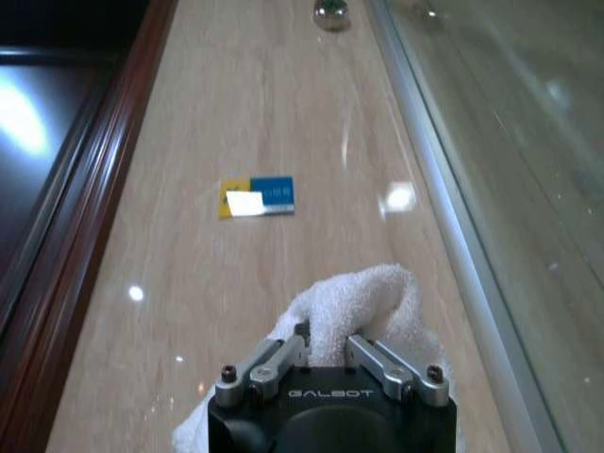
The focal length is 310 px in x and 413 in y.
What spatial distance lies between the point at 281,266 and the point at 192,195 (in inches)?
7.06

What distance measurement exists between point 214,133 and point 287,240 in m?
0.225

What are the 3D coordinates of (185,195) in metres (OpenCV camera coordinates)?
(-0.197, -0.040, 0.505)

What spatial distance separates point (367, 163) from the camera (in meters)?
0.556

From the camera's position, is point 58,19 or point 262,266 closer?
point 262,266

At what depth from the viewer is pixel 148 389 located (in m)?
0.367

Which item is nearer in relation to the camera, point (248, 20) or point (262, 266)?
point (262, 266)

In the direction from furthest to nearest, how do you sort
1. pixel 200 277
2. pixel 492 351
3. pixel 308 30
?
pixel 308 30
pixel 200 277
pixel 492 351

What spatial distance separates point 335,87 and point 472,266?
15.30 inches

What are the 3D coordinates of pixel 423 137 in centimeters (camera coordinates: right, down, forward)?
(21.2, -12.1, 54.8)

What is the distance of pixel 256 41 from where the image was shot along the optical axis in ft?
2.420

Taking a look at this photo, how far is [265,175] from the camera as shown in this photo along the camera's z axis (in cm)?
53.1

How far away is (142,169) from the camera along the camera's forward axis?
0.526m

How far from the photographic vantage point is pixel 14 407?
1.105 feet

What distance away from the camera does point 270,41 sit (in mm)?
740

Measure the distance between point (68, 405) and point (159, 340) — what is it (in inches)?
4.16

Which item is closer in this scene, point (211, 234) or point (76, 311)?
point (76, 311)

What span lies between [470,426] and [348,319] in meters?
0.287

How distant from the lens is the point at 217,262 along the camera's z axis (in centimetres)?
45.5

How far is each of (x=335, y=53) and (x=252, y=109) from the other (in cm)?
24.7

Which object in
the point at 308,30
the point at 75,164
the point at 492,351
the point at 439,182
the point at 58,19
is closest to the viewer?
the point at 492,351

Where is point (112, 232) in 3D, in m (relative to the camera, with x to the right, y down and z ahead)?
(-0.291, 0.006, 0.461)

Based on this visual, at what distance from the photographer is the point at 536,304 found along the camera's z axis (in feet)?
1.181
